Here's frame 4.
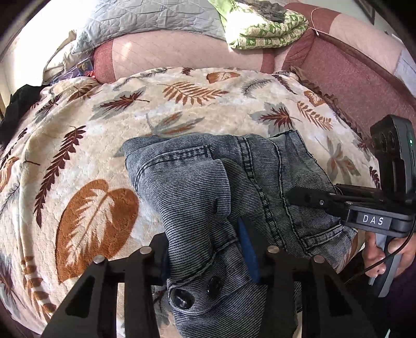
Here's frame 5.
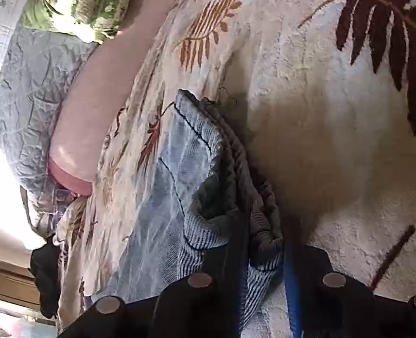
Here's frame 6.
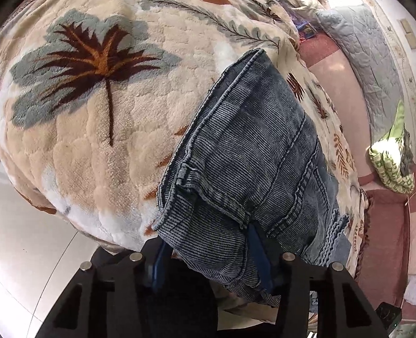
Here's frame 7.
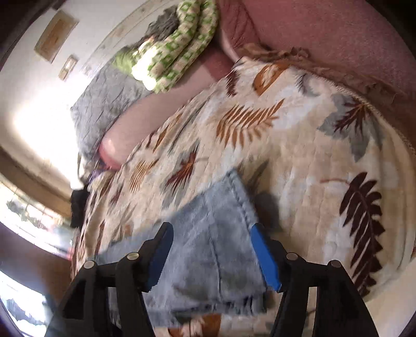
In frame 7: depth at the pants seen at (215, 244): 19.4 cm
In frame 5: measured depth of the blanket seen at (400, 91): 10.2 cm
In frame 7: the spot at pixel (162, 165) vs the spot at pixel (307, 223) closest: The spot at pixel (307, 223)
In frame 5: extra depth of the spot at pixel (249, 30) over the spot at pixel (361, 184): 12.9 cm
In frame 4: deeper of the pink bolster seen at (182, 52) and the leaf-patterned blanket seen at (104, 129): The pink bolster
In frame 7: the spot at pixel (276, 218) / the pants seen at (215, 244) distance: 8.4 cm
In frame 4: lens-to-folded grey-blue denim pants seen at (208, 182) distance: 11.5 cm
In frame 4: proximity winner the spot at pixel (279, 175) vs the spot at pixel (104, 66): The spot at pixel (279, 175)
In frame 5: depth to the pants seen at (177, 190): 22.9 cm
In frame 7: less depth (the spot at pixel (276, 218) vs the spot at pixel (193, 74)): The spot at pixel (276, 218)
